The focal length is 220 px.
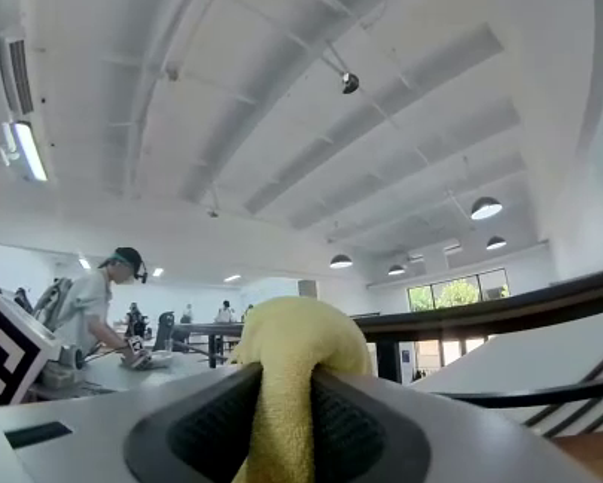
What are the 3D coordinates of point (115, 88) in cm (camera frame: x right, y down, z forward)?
(-218.1, -187.6, 186.8)

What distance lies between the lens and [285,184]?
14.837 ft

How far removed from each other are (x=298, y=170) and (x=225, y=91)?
207.3cm

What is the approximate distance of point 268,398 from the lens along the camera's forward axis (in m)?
0.089

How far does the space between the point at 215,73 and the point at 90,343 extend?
2.891 metres

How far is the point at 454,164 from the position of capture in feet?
13.084

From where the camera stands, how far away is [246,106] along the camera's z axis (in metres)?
2.759

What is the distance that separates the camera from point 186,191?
421.3 centimetres

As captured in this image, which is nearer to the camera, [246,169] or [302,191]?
[246,169]

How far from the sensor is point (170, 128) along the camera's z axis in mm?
2712

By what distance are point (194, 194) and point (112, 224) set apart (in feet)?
5.796

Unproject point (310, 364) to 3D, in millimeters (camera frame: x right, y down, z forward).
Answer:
(5, 58, 97)

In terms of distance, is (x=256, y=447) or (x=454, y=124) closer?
(x=256, y=447)

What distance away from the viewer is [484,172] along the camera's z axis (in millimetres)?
4088

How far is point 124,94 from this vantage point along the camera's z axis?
1986 mm

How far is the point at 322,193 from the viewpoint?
500.4 centimetres

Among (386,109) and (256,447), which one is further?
(386,109)

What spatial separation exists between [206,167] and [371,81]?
3003 millimetres

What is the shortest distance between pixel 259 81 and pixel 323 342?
10.361ft

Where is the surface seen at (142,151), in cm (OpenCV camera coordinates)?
(-232.7, -136.6, 272.3)

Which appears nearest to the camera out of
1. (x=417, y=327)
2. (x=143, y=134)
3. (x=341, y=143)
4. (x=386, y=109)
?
(x=417, y=327)

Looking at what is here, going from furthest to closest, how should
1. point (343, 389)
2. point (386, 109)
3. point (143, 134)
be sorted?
1. point (386, 109)
2. point (143, 134)
3. point (343, 389)

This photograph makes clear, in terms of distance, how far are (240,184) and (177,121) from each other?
1.837 meters
